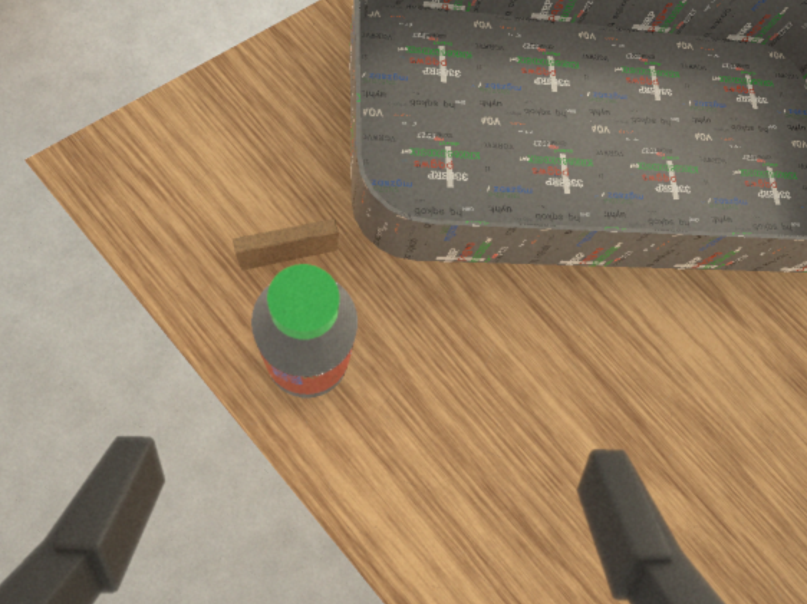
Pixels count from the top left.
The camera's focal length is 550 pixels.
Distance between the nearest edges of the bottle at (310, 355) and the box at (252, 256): 4.0 cm
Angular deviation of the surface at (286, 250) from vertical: 1°
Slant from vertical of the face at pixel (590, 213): 90°
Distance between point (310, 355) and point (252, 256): 11.1 cm
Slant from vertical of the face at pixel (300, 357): 28°
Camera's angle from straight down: 20°
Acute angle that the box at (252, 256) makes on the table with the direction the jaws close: 18°
